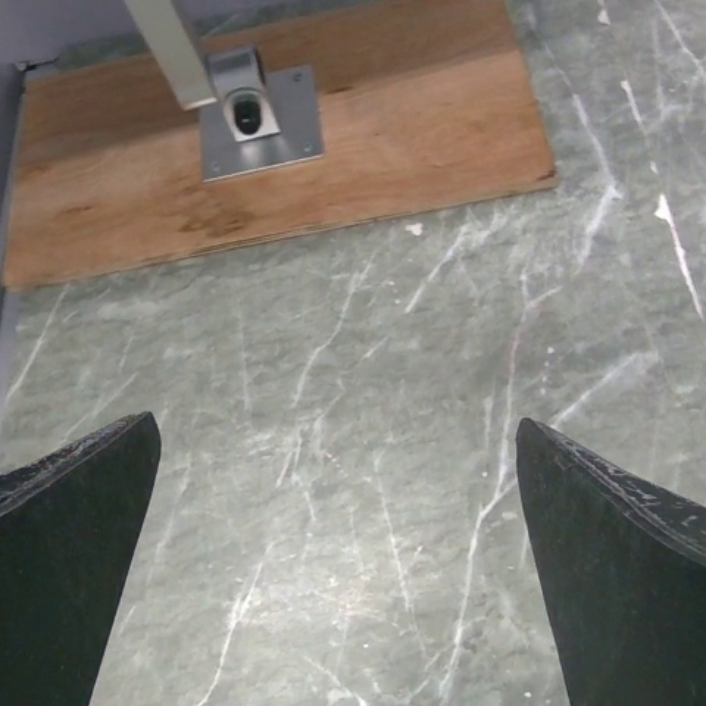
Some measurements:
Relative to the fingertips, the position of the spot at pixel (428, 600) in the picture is lower.
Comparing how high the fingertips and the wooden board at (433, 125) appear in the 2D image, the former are lower.
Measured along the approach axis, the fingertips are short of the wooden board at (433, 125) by 375 mm.
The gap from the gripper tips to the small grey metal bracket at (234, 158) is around 416 mm.
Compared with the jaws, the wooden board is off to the right.
